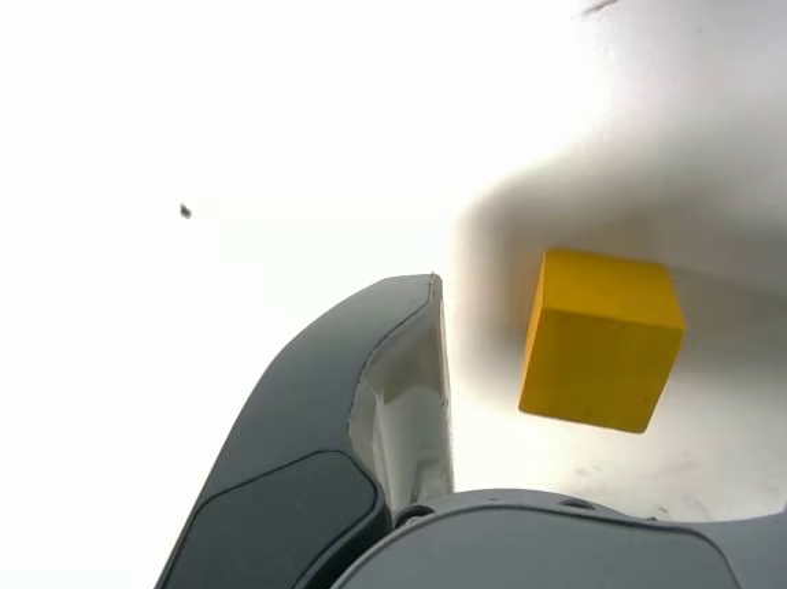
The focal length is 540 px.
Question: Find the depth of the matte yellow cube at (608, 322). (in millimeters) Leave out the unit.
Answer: 148

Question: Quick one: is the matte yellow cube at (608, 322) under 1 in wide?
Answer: nope

